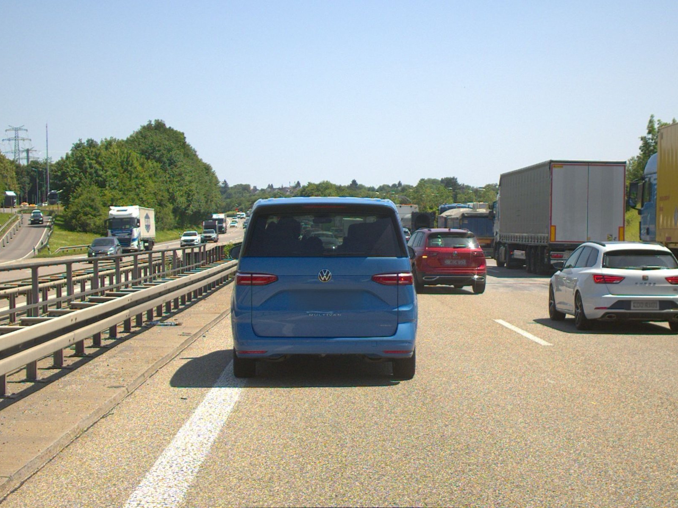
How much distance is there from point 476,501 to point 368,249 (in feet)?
19.8

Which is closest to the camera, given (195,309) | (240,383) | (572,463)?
(572,463)

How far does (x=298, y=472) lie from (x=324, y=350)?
456cm

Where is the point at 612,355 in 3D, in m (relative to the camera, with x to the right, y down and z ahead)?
(3.46, 1.28, 18.38)

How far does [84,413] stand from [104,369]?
11.8 feet

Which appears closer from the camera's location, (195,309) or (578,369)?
(578,369)

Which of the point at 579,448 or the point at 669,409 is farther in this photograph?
the point at 669,409

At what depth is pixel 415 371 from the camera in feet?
47.6

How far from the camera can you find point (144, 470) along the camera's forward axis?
9.39 meters

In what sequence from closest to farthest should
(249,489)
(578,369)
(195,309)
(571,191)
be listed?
1. (249,489)
2. (578,369)
3. (195,309)
4. (571,191)

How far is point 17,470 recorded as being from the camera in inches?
352

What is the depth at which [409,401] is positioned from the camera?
13271mm

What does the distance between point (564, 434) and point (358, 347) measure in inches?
123

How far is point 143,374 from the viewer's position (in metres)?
15.0

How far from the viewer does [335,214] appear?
14.1 metres

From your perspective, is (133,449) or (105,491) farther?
(133,449)

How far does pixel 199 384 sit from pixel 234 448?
4.39m

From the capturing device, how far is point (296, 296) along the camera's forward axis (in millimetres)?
14022

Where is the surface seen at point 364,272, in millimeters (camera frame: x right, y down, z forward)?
(244, 181, 13989)

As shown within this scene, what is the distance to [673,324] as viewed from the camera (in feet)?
73.0

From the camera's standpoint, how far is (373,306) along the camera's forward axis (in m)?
14.0

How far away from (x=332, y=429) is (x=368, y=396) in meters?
2.22

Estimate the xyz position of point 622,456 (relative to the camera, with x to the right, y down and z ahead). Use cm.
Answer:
(196, 139, 1005)
